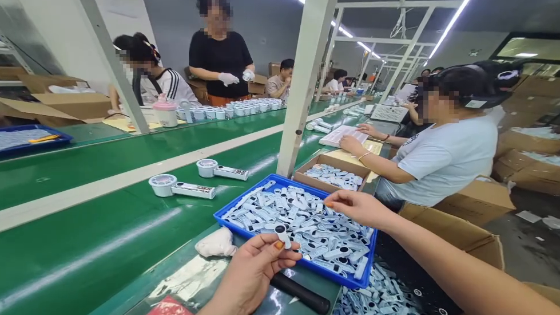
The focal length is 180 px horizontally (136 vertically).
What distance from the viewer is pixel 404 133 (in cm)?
222.1

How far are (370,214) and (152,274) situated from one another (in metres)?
0.39

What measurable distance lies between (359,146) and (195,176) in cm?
67.3

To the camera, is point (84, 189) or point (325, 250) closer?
point (325, 250)

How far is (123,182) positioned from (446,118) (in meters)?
1.08

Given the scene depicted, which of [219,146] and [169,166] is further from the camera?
[219,146]

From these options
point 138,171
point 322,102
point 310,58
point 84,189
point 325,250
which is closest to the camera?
point 325,250

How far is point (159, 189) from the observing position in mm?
475

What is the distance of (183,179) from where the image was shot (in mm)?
585

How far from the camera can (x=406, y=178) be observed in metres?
0.63

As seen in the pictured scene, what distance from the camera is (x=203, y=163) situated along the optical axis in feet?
1.84

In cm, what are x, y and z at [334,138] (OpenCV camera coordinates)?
(28.8, -12.8, 97.1)

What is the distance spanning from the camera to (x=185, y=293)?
0.813 feet

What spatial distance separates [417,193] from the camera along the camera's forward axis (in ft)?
2.59

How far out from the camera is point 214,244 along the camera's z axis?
30.7 centimetres

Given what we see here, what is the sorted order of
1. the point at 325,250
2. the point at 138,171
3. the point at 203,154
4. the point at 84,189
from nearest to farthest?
the point at 325,250
the point at 84,189
the point at 138,171
the point at 203,154

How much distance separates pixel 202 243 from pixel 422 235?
0.36 metres

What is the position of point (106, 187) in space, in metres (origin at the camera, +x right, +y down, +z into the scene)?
(-0.449, 0.105, 0.476)

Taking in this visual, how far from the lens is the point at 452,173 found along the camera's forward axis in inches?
27.48

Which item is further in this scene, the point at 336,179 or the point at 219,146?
the point at 219,146

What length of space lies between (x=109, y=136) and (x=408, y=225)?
1.12 m

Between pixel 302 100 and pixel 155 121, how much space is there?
0.89m

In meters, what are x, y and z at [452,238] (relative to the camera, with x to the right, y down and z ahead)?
(0.857, 0.531, 0.806)
